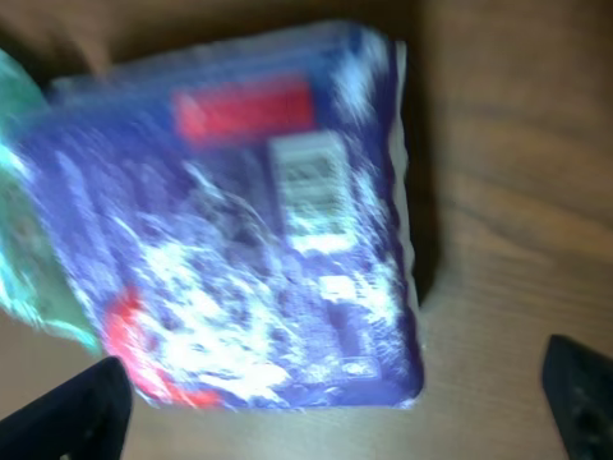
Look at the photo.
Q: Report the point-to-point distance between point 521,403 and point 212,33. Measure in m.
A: 0.210 metres
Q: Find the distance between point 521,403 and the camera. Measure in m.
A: 0.193 metres
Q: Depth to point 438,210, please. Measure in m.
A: 0.159 metres
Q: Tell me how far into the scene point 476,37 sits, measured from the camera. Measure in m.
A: 0.130 metres
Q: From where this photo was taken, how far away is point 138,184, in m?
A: 0.124 metres
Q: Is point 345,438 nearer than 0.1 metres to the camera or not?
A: no
